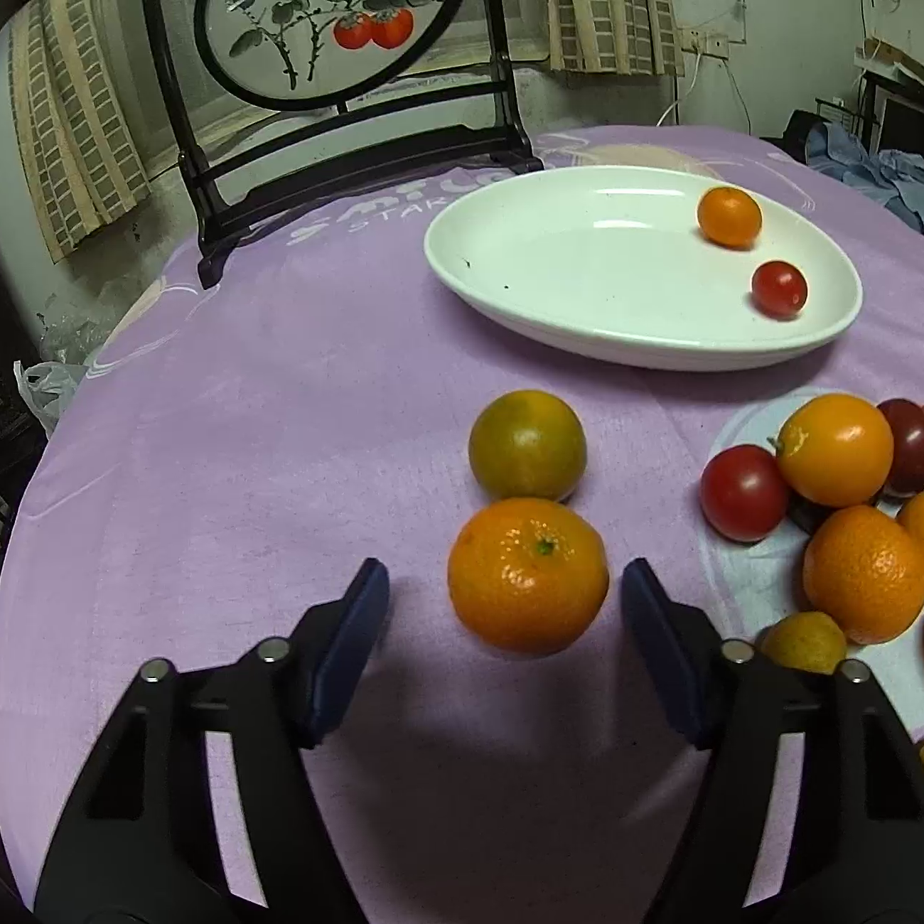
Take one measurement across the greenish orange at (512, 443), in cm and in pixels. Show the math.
Physical size ≈ 3.6 cm
Endpoints: (468, 442), (586, 447)
Size in the image = √((586 - 468)² + (447 - 442)²) = 118 px
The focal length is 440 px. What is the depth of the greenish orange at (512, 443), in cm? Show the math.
Distance = focal length · physical size / size in the image = 440 · 3.6 / 118 = 13.4 cm
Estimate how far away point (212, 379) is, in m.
0.21
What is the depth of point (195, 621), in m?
0.12
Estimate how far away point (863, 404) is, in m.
0.10
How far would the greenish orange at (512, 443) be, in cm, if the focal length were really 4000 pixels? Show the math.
Distance = focal length · physical size / size in the image = 4000 · 3.6 / 118 = 122.0 cm
